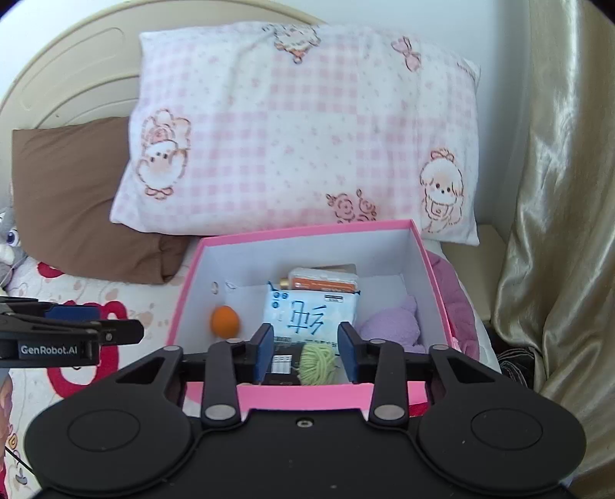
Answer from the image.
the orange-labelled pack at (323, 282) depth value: 35.6 centimetres
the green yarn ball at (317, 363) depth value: 27.1 centimetres
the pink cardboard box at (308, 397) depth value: 23.8 centimetres
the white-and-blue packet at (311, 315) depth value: 33.6 centimetres
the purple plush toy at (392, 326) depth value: 32.5 centimetres
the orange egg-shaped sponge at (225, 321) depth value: 37.5 centimetres
